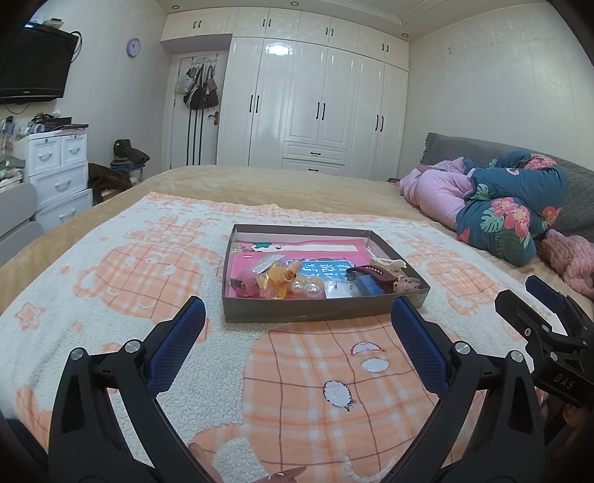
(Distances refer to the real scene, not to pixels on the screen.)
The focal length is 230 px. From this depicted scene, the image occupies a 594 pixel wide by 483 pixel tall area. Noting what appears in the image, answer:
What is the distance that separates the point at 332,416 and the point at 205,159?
3347 millimetres

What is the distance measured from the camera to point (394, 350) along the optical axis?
23.4 centimetres

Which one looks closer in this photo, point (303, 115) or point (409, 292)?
point (409, 292)

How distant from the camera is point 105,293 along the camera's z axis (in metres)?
0.232

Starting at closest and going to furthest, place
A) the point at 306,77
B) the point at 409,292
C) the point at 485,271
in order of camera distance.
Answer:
the point at 409,292 → the point at 485,271 → the point at 306,77

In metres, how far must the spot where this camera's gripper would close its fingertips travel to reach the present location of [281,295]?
0.170

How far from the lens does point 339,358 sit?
219 millimetres

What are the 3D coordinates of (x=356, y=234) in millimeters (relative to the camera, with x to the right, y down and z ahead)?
(133, -5, 496)

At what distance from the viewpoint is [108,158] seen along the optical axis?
1.589 m

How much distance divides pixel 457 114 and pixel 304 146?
1831mm

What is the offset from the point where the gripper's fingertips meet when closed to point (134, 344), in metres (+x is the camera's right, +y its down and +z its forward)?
(-0.057, 0.003, -0.071)

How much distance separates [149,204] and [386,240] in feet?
2.245

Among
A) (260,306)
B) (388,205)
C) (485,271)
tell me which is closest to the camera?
(260,306)

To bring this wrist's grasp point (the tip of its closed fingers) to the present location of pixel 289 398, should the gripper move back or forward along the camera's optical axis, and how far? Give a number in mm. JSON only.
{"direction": "forward", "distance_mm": 35}

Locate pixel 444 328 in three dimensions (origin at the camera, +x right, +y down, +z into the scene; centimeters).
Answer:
(21.6, 13.4, 26.4)

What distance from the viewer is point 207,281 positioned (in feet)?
1.042

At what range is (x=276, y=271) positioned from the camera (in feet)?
0.979

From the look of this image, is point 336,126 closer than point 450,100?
No

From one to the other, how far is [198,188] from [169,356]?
0.893 meters

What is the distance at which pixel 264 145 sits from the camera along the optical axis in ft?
8.395

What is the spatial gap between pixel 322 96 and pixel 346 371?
2866 millimetres

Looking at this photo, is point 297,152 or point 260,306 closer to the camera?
point 260,306

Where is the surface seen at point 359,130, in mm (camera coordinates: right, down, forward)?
(796, -1338, 2605)

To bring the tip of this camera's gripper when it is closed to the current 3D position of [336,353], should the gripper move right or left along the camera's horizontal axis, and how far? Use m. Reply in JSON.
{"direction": "right", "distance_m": 0.045}

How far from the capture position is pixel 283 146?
2.594 meters

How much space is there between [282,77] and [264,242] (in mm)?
2607

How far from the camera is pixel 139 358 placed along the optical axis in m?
0.055
